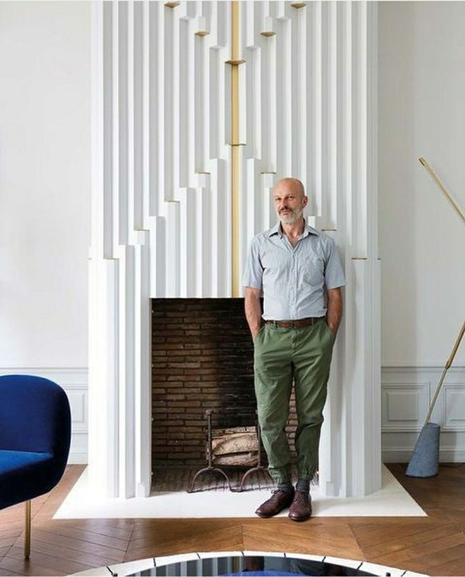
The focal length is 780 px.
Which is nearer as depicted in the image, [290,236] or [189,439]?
[290,236]

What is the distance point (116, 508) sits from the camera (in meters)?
4.12

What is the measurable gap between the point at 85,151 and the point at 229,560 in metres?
2.84

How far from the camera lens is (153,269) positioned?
14.2 feet

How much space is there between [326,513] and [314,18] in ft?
8.89

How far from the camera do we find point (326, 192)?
4398mm

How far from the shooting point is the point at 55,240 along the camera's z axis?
5027 mm

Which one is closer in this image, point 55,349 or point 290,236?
point 290,236

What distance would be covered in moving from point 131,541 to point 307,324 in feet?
4.66

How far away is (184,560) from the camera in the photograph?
330cm

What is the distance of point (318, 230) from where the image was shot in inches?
170

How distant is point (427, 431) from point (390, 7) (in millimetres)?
2733

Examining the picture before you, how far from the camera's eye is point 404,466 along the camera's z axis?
16.4 ft

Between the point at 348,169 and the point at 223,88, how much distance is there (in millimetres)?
844

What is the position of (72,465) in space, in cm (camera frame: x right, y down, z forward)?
(-104, 114, 503)

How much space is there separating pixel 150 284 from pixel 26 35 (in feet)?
6.38

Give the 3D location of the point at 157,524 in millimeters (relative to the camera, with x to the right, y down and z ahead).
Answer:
(-370, 1170, 3854)

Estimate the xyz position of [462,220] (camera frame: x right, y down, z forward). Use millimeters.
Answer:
(1501, -443, 5082)

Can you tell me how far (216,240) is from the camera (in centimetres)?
436

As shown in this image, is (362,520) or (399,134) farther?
(399,134)

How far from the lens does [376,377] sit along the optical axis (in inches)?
175
